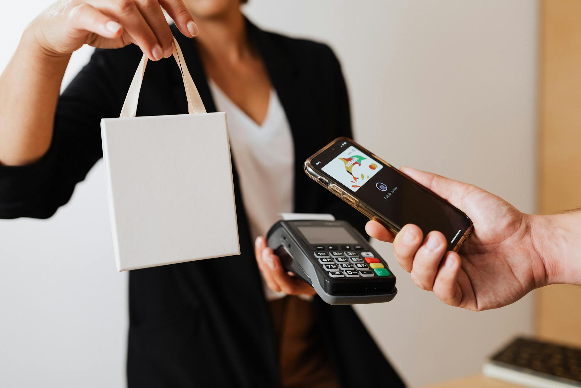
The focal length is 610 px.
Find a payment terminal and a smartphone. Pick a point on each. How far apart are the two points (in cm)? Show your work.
Payment terminal: at (333, 260), depth ≈ 50.7 cm
Smartphone: at (385, 192), depth ≈ 52.3 cm
Gap across the image ≈ 7.3 cm
Depth gap = 52.3 - 50.7 = 1.6 cm
Straight-line distance = √(gap across the image² + depth gap²) = √(7.3² + 1.6²) = 7.5 cm
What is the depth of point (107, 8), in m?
0.423
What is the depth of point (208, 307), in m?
0.778
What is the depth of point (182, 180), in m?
0.425
